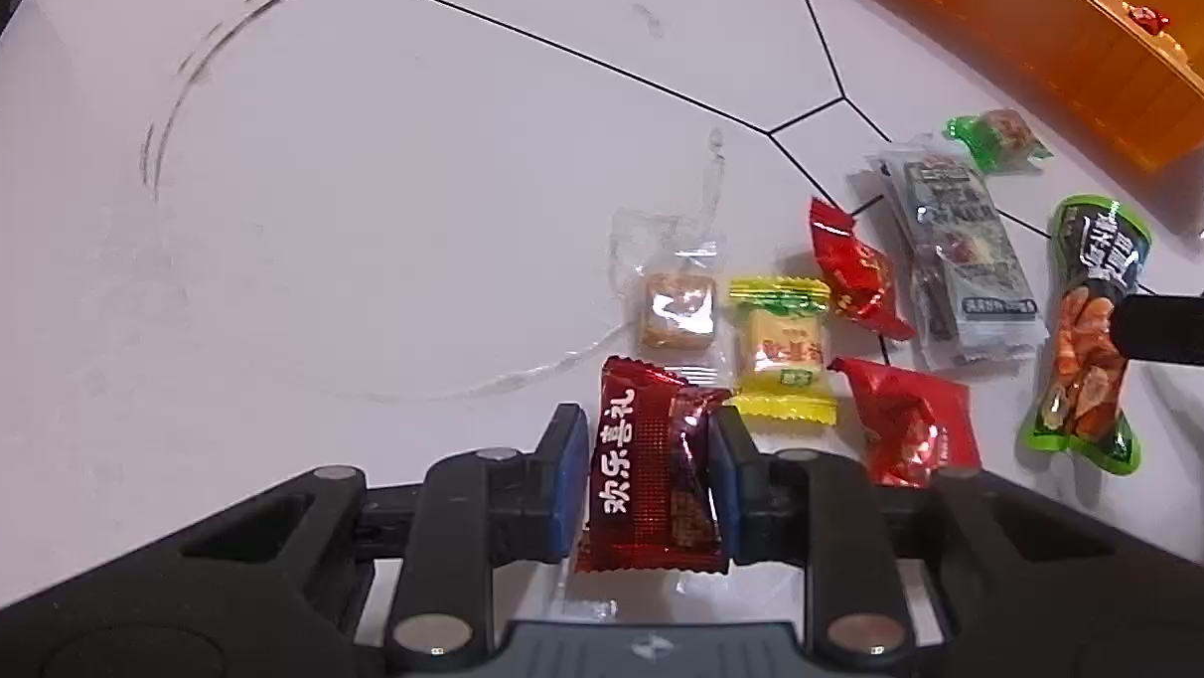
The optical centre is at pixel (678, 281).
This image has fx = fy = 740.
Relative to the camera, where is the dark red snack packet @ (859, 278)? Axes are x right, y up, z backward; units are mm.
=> (63, -11, -219)
